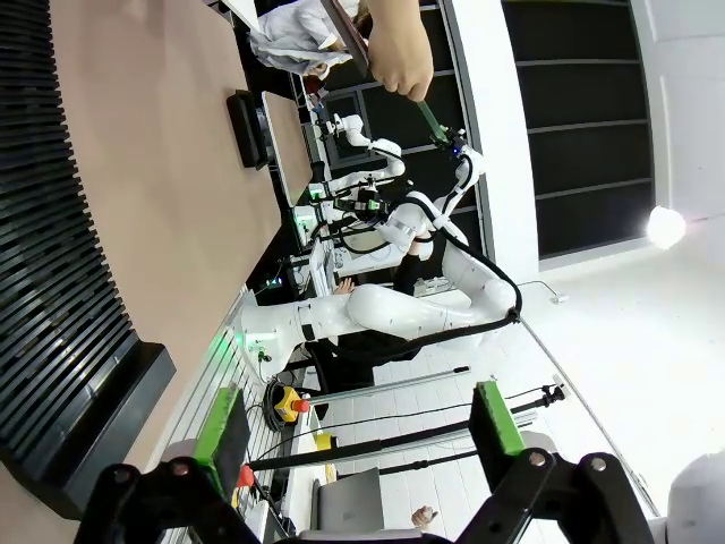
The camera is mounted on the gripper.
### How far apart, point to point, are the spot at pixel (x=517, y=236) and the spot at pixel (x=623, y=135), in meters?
about 2.26 m

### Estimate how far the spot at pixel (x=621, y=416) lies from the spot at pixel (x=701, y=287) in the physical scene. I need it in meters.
about 2.55 m

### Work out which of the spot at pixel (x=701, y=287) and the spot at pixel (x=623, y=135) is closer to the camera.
the spot at pixel (x=701, y=287)

